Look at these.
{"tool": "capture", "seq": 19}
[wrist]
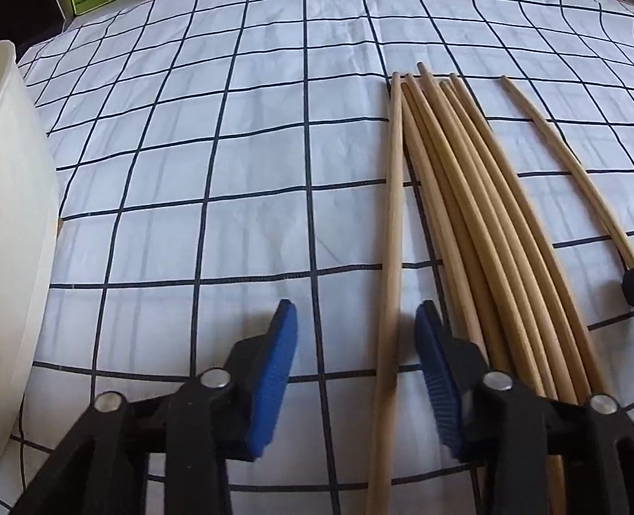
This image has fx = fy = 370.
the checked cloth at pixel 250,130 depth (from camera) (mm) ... 176
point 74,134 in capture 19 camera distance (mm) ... 196
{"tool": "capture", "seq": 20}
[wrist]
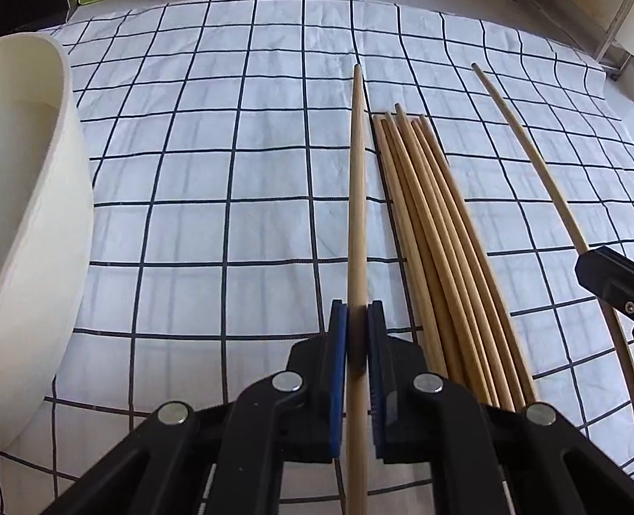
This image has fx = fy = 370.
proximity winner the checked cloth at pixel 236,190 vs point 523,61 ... checked cloth at pixel 236,190
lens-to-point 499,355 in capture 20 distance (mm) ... 169
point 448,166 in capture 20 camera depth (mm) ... 224
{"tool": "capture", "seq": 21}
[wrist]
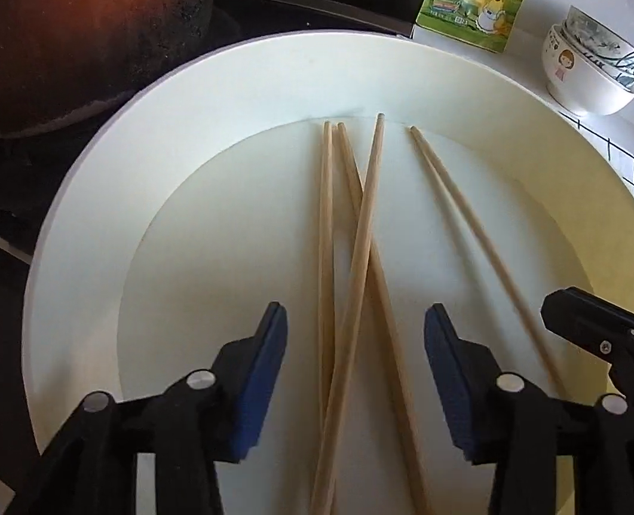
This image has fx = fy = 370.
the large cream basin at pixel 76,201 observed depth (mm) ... 106
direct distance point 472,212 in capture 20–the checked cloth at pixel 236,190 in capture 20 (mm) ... 145
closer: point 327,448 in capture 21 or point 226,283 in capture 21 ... point 327,448 in capture 21
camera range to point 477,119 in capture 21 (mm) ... 205
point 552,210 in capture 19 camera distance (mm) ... 141
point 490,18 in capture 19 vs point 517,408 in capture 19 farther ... point 490,18 in capture 19
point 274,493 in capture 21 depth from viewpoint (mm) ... 119
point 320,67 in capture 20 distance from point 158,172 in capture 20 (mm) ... 155
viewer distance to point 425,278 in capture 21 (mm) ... 174
